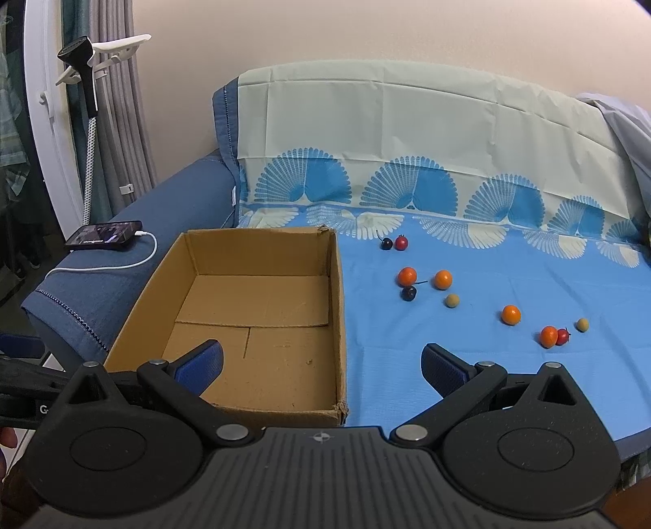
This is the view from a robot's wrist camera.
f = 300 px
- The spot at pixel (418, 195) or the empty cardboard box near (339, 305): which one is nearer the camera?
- the empty cardboard box near (339, 305)
